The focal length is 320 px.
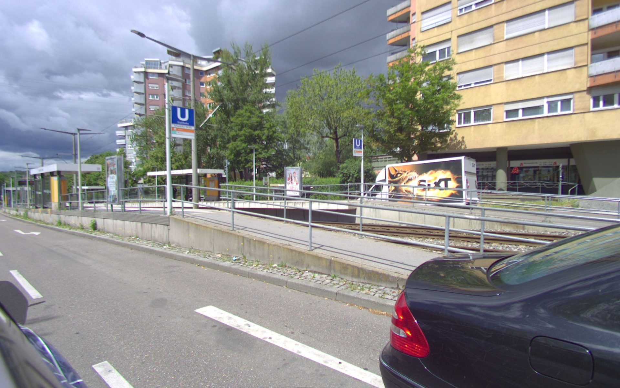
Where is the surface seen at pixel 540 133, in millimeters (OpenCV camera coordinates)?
(15478, -3815, 21219)

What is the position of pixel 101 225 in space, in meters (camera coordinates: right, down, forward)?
(-8.55, 1.32, 13.52)

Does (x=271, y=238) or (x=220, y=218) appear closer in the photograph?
(x=271, y=238)

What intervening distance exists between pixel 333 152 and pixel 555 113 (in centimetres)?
2574

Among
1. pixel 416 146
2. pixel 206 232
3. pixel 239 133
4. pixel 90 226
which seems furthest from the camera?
pixel 239 133

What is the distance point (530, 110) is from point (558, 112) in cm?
164

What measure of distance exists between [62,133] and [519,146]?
47335 mm

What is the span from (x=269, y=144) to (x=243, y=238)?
149 feet

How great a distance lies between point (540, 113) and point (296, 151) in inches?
1754

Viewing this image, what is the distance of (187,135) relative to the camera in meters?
9.83

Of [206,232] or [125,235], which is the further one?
[125,235]

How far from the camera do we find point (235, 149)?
1951 inches

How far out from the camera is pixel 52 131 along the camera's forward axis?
3793 cm

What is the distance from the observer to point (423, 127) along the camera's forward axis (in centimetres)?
2307

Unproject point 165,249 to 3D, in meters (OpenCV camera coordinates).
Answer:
(-3.70, 1.45, 8.54)

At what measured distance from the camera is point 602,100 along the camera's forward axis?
62.9ft

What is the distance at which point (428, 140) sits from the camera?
23373 millimetres

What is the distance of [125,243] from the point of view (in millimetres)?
10255

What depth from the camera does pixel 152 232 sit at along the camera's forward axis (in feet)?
33.0

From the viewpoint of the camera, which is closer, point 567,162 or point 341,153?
point 567,162

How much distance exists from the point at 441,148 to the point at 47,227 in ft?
83.9

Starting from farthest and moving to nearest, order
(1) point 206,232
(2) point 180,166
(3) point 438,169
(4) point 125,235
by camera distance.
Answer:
(2) point 180,166
(3) point 438,169
(4) point 125,235
(1) point 206,232

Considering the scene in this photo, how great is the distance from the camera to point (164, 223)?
9.32 meters
